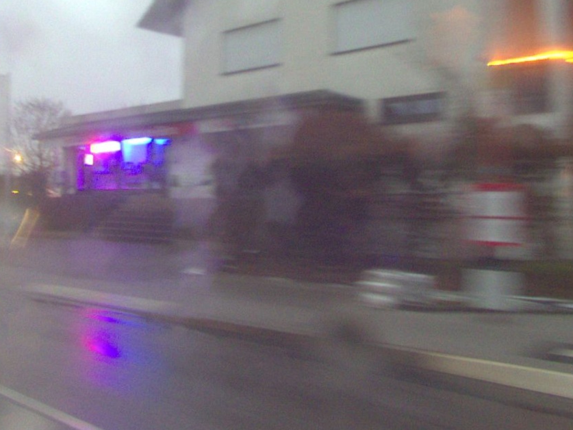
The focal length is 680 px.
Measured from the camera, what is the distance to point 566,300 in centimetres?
1012

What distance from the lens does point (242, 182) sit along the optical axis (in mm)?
14745

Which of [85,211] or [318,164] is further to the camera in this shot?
[85,211]

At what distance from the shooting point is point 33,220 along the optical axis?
24091 mm

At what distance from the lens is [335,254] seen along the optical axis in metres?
13.7

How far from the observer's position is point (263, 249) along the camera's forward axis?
15.0 meters

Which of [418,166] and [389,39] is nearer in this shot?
[418,166]

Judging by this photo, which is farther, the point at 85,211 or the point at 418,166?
the point at 85,211

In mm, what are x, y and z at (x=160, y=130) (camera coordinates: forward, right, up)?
(21101, -3953, 2586)

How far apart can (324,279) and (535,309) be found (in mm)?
4442

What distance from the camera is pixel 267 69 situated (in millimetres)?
19872

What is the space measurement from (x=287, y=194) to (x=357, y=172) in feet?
6.34

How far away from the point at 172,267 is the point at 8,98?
13.4 metres

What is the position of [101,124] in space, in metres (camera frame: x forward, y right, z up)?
(24.73, -6.85, 3.26)

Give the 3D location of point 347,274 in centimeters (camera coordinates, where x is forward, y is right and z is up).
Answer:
(1291, 111, -107)

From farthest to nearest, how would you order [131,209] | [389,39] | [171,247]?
[131,209]
[171,247]
[389,39]

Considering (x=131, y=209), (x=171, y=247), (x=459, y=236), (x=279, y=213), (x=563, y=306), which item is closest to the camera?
(x=563, y=306)

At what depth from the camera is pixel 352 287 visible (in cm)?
1181

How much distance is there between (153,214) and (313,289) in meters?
10.6

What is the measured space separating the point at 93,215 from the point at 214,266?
960 cm

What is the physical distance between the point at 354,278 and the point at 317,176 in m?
2.09

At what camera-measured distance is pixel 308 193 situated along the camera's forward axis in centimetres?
1592

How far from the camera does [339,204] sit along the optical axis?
13.7m
